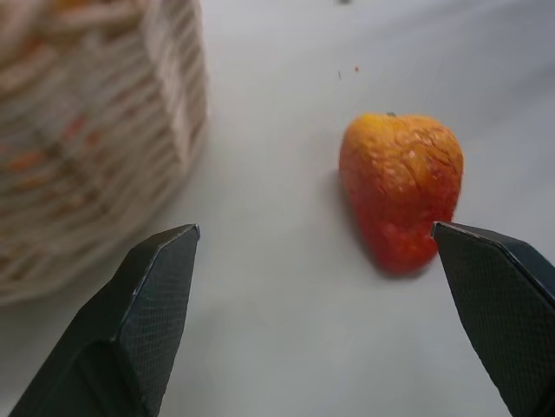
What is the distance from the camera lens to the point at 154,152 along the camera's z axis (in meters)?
0.134

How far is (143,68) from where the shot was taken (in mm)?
104

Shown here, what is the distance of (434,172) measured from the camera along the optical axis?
0.141 meters

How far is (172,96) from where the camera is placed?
4.99 inches

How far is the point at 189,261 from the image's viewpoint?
0.301ft

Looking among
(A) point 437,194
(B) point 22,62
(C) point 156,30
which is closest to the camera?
(B) point 22,62

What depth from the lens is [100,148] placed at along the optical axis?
106 millimetres

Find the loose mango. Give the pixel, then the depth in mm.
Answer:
[401, 190], 141 mm

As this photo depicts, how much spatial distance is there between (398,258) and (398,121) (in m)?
0.061

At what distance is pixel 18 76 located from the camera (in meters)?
0.074

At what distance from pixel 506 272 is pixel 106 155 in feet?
0.372

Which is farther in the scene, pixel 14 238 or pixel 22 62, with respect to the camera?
pixel 14 238

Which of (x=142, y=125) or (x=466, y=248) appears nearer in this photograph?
(x=466, y=248)

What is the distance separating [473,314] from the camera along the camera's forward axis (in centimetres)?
8.0

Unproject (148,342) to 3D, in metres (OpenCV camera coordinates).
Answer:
(-0.024, 0.025, 0.065)

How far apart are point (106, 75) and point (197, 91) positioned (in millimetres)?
70

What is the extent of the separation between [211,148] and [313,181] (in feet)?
0.198

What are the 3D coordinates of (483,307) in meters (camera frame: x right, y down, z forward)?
(0.047, 0.022, 0.076)
